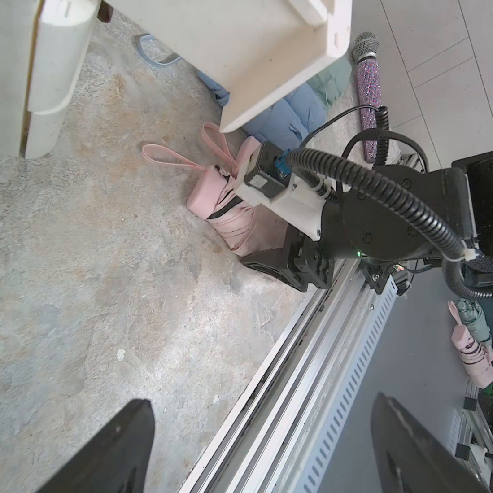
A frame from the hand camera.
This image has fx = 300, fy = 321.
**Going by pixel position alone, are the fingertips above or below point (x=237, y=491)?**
above

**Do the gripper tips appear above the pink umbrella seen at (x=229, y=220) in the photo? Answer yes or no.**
no

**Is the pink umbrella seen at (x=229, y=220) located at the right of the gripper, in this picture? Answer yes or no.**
no

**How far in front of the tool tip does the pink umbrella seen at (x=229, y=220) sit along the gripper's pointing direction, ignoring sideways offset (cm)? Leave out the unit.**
24.2

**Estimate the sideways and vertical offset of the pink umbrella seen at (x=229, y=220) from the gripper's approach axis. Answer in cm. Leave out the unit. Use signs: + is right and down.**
[-4.0, 4.7]

